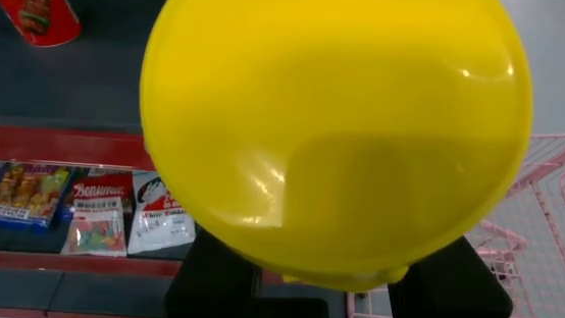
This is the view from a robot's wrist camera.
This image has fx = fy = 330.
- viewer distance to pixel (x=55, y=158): 359 millimetres
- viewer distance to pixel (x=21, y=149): 358 millimetres
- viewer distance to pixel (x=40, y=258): 696 millimetres
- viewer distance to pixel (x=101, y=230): 702 millimetres
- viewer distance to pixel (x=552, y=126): 1588 millimetres
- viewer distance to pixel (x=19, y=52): 418 millimetres
